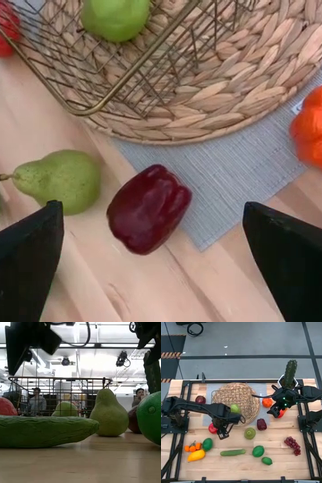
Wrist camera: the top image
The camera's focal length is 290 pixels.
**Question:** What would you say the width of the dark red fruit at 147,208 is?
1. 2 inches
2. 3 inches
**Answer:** 2

